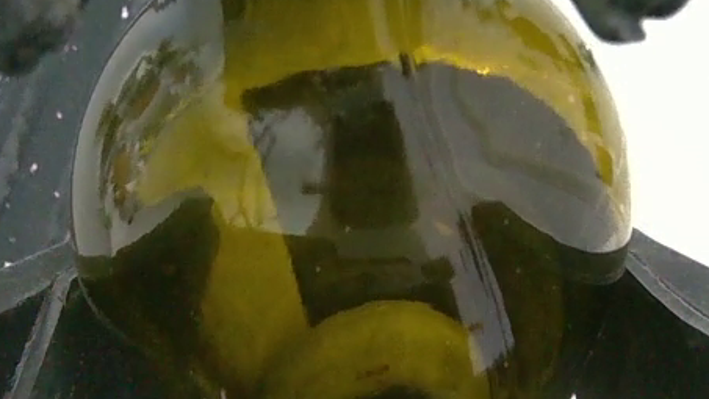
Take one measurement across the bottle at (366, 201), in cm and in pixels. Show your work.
Real span ≈ 7.0 cm
Endpoints: (74, 201), (628, 201)
Span in the image = 628 - 74 = 554 px
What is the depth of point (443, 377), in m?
0.077
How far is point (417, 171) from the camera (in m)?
0.070
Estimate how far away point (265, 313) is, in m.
0.072
